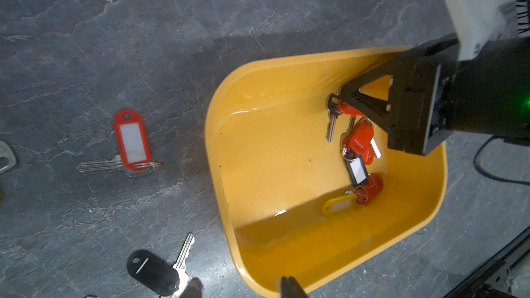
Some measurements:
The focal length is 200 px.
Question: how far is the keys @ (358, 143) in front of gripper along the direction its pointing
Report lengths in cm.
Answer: Looks like 16.3 centimeters.

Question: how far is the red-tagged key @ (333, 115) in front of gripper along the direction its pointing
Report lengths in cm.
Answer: Looks like 17.5 centimeters.

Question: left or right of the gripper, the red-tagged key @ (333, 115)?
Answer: Right, no doubt.

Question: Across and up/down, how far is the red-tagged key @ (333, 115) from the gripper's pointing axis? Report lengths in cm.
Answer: Shift 10.8 centimeters to the right and 3.8 centimeters up.

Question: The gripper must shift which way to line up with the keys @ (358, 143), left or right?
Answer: Right!

